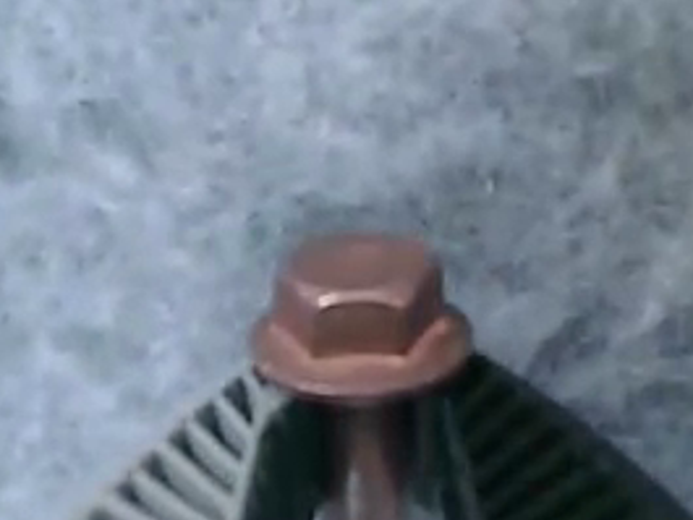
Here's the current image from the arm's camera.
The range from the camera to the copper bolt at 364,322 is 11.1 centimeters.
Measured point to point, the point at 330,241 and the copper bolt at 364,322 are 1.0 centimeters apart.
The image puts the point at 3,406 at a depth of 12.8 centimeters.
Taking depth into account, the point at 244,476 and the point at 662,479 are 5.2 centimeters apart.
